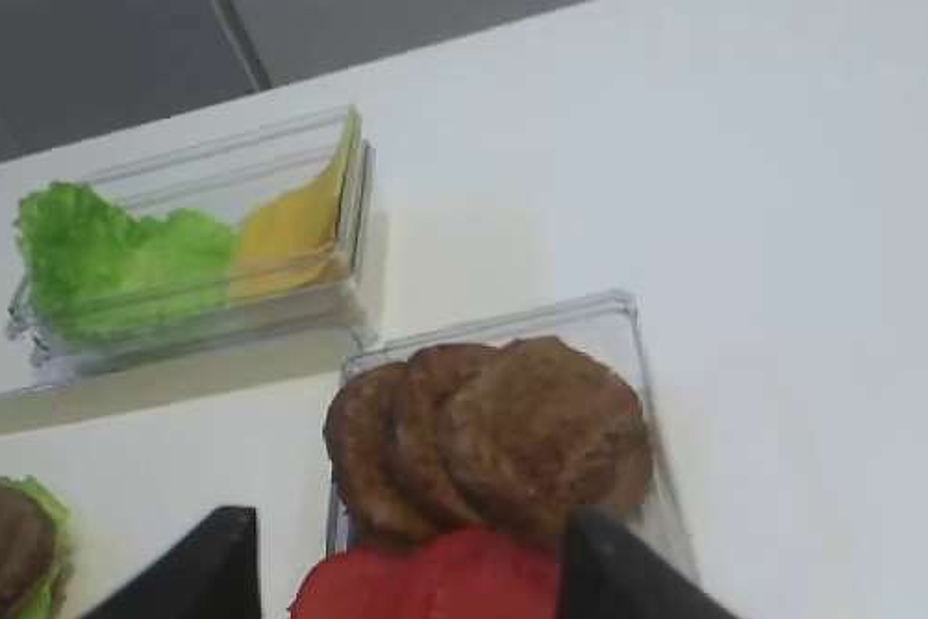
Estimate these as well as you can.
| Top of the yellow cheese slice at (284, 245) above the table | 5.6 cm |
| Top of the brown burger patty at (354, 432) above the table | 6.4 cm |
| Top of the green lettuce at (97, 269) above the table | 9.2 cm |
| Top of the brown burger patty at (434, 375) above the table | 6.1 cm |
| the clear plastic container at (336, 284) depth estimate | 46.6 cm |
